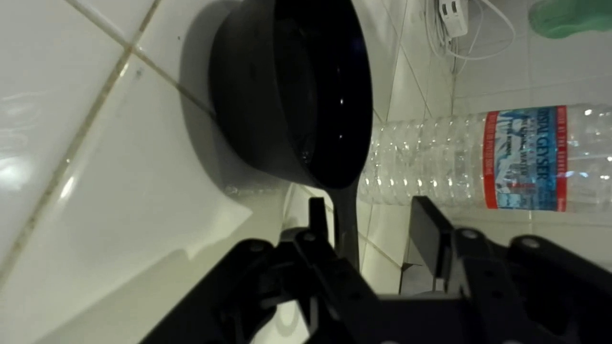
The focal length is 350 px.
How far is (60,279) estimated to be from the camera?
109mm

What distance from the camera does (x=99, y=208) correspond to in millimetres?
119

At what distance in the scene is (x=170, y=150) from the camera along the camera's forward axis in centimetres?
14.2

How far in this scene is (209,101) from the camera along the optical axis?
160 mm

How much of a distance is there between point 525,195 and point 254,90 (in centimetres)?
16.8

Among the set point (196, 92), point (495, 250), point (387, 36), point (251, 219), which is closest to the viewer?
point (495, 250)

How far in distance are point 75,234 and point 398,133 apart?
207 mm

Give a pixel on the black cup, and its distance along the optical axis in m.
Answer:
(248, 91), 0.140 m

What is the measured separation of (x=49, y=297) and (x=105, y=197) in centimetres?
3.4

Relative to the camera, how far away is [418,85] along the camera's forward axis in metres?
0.443

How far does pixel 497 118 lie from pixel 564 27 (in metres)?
0.077

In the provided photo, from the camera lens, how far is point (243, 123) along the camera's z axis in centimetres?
15.0

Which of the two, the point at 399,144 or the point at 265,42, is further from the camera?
the point at 399,144

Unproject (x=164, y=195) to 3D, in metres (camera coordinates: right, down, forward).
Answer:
(-0.058, 0.009, 0.140)

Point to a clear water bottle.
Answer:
[430, 162]

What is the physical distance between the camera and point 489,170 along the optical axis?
211 mm

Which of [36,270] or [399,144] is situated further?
[399,144]

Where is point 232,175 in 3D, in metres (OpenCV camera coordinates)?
(-0.037, 0.000, 0.171)

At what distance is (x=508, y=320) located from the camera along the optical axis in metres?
0.077
